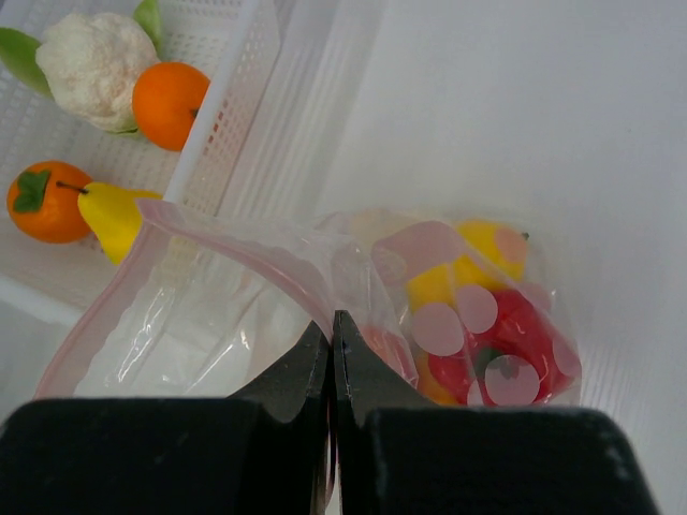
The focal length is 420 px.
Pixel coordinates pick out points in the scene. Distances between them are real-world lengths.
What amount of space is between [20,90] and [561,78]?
1.636ft

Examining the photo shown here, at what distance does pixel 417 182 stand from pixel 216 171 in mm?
173

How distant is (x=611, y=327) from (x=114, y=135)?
500mm

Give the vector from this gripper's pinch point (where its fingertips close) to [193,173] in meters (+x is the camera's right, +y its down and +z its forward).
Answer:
(-0.106, -0.085, 0.158)

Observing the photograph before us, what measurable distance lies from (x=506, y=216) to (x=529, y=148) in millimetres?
59

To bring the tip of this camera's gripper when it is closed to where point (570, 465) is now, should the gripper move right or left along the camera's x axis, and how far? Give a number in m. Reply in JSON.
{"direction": "right", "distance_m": 0.021}

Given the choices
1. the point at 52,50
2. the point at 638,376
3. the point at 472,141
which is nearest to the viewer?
the point at 638,376

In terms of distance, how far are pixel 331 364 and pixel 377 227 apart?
0.258 m

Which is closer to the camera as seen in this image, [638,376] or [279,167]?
[638,376]

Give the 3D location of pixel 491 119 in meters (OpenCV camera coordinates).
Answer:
(0.123, -0.118, 0.349)

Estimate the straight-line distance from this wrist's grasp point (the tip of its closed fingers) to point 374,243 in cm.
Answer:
20.2

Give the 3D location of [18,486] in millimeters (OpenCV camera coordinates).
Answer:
(-23, 16, 30)

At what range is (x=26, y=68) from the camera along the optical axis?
15.11 inches

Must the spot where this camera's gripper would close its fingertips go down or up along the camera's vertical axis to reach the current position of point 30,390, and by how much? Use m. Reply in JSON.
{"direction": "down", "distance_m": 0.112}

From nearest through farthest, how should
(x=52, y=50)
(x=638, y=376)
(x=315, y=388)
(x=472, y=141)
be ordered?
(x=315, y=388) → (x=638, y=376) → (x=472, y=141) → (x=52, y=50)

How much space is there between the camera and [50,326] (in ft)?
1.427

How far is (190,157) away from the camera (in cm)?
29.8

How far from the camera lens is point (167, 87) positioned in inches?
13.92

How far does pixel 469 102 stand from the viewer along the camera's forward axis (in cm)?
35.7

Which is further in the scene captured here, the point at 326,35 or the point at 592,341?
the point at 326,35

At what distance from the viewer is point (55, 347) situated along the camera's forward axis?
42.8 cm

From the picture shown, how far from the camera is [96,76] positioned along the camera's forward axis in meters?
0.379

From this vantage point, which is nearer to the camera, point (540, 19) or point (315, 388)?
point (315, 388)

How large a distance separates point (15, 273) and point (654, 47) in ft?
1.779

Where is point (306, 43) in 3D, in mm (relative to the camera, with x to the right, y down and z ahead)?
(-37, -216, 414)

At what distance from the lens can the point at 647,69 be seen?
0.323m

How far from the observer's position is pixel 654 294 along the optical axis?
293 millimetres
